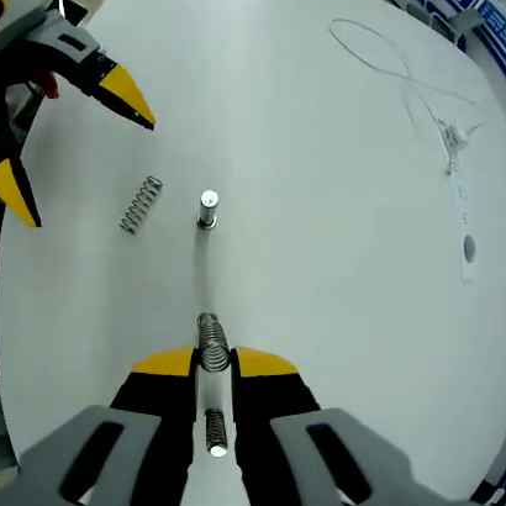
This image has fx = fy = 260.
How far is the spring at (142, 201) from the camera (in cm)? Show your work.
Real span ≈ 5.4 cm
Opposite edges: (126, 229), (157, 177)
Span in the image = √((157 - 126)² + (229 - 177)²) = 61 px
Distance from the camera = focal length × real span / span in the image = 260 × 5.4 / 61 = 23.0 cm
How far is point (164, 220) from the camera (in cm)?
22.4
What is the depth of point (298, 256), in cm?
22.4
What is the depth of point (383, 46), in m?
0.323
